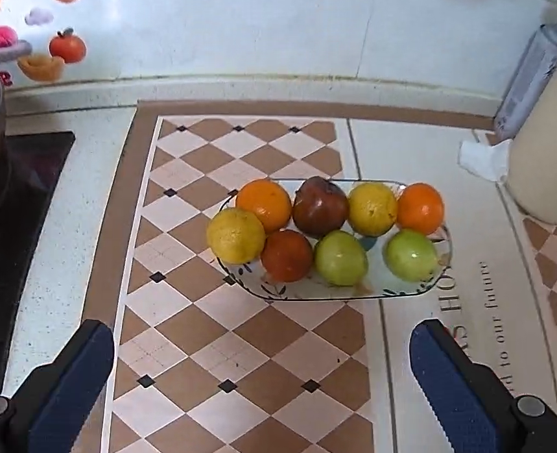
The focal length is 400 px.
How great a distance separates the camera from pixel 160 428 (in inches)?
13.53

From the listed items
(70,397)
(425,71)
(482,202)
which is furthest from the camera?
(425,71)

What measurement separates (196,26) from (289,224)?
0.304m

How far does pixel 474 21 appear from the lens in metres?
0.485

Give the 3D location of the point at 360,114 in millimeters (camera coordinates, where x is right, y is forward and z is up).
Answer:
(132, 604, 176)

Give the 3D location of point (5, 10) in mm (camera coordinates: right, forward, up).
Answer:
(-398, 415, 315)

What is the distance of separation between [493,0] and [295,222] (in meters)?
0.439

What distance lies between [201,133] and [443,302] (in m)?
0.401

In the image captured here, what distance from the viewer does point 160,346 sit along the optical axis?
1.281 ft

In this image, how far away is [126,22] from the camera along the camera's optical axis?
47.6 centimetres

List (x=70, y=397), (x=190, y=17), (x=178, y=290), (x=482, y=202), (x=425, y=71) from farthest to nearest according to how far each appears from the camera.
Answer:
(x=425, y=71) > (x=482, y=202) > (x=190, y=17) > (x=178, y=290) > (x=70, y=397)

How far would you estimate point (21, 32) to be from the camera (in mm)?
453

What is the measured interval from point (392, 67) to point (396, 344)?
0.411 m

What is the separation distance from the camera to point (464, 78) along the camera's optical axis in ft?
1.903

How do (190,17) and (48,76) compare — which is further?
(48,76)

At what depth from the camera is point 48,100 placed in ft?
1.830

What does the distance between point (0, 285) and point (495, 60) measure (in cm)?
79.5

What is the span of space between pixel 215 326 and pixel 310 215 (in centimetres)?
15.5

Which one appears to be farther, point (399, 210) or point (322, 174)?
point (322, 174)

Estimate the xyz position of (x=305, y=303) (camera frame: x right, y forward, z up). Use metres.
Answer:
(0.029, 0.428, -0.084)

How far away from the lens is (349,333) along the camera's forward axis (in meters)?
0.413

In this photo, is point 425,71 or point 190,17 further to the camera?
point 425,71

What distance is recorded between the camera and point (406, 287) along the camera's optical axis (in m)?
0.424
